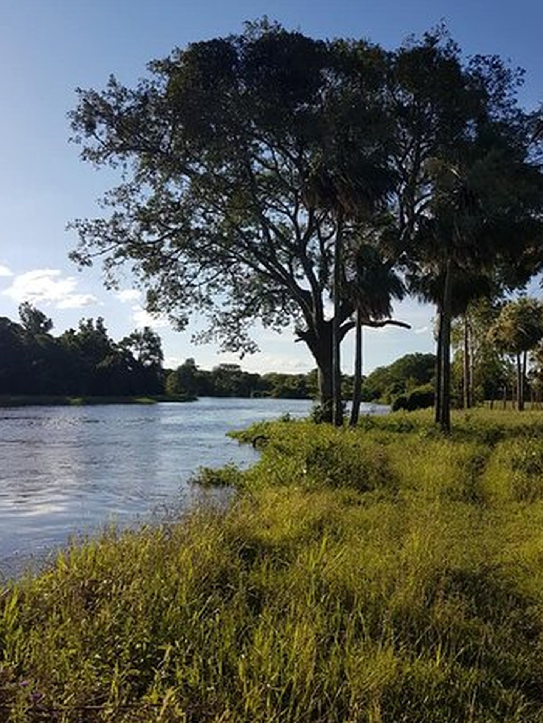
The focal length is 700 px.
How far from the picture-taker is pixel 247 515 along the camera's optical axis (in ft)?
35.3

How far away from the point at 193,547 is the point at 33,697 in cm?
360

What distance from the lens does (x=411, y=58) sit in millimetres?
29718

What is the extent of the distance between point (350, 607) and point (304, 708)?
2.17 metres

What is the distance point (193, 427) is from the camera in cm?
4751

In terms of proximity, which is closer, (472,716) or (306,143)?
(472,716)

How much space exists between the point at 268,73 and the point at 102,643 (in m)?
27.8

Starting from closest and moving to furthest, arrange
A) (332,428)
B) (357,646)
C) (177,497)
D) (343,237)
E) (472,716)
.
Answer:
(472,716) → (357,646) → (177,497) → (332,428) → (343,237)

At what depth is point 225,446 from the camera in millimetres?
32997

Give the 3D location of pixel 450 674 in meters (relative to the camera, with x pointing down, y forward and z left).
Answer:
(2.39, 5.35, -1.37)

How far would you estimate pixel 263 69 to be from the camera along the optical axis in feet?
96.2

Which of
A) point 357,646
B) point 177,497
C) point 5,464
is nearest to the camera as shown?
point 357,646

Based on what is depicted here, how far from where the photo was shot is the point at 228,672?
513cm

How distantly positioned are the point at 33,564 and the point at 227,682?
212 inches

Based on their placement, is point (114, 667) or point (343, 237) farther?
point (343, 237)

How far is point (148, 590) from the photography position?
6380 millimetres

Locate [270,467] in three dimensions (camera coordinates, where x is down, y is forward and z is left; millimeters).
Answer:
(2743, 18141, 15)

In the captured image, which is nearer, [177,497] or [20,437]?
[177,497]

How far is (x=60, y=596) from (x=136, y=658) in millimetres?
1445

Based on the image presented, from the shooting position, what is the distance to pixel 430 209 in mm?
29640

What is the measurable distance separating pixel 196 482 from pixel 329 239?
62.8ft

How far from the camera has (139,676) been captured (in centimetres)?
502

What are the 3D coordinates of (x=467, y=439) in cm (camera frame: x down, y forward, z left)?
(267, 2392, -668)
